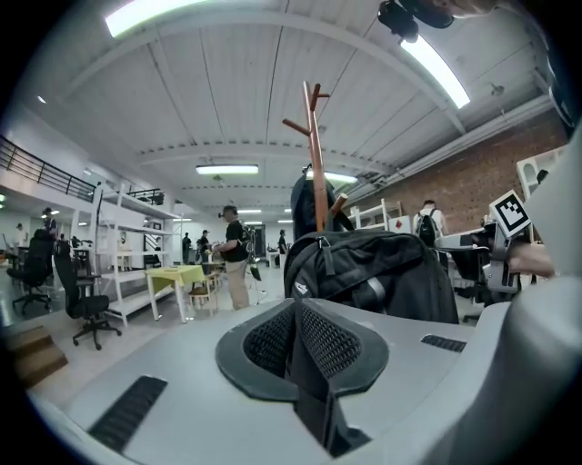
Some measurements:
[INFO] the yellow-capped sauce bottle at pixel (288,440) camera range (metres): not in frame
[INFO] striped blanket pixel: not found
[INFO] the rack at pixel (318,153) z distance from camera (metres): 0.4
